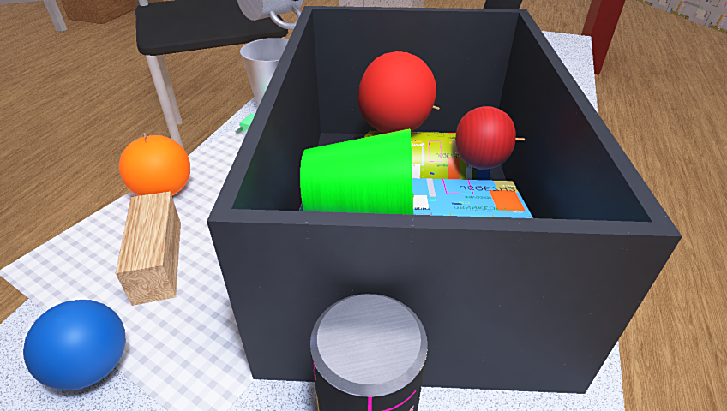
**Question:** Let me know the depth of the ball located at (74, 344).
**Answer:** ~33 centimetres

**Question:** Let me know the depth of the cup located at (359, 175).
**Answer:** ~34 centimetres

**Question:** Let me know the depth of the block located at (150, 249).
**Answer:** ~42 centimetres

**Question:** Let me know the depth of the mug located at (271, 10).
**Answer:** ~75 centimetres

**Question:** Let me know the depth of point (264, 361).
**Answer:** ~35 centimetres

**Question:** Let me know the depth of point (262, 29).
**Answer:** ~140 centimetres

**Question:** Which is closer: point (464, 52), point (54, 132)?
**Answer:** point (464, 52)

